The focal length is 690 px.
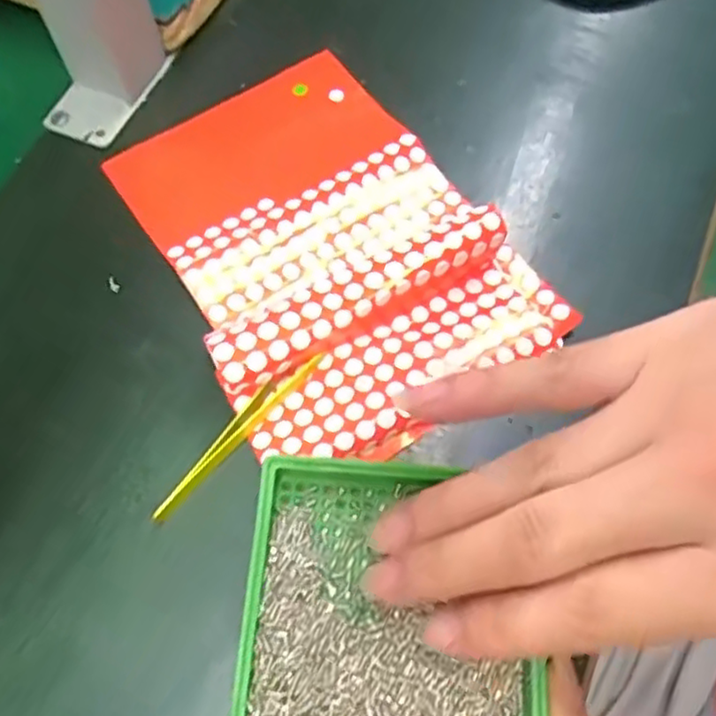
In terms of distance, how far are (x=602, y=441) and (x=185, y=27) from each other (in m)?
0.311

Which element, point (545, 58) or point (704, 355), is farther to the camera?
point (545, 58)

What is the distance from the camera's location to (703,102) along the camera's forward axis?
1.251 ft

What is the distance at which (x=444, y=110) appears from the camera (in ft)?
1.200

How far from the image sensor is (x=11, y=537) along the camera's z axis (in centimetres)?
28.2

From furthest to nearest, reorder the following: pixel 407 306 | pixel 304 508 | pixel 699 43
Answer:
pixel 699 43 > pixel 407 306 > pixel 304 508

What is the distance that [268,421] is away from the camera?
29.8 cm

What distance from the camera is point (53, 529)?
28.3 cm

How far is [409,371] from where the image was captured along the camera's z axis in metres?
0.299

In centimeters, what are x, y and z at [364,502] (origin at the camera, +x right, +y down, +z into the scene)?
(0.2, 4.8, 23.2)

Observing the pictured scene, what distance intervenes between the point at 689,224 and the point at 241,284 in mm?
228

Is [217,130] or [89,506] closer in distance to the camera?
[89,506]

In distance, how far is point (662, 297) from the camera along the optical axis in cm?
34.7

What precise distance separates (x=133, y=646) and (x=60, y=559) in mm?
47

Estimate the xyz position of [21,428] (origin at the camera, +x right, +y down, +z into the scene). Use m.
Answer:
(-0.145, 0.030, 0.300)

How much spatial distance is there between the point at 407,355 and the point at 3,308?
0.625 ft

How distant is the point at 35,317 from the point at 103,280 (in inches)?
1.37

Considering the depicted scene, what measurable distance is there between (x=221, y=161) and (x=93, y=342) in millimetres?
115

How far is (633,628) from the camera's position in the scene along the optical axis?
16.8cm

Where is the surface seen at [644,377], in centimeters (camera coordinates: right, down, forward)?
(7.7, 0.5, 18.7)

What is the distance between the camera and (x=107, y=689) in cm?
26.1

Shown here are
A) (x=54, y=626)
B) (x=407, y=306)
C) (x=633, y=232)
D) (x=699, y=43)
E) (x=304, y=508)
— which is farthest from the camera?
(x=699, y=43)
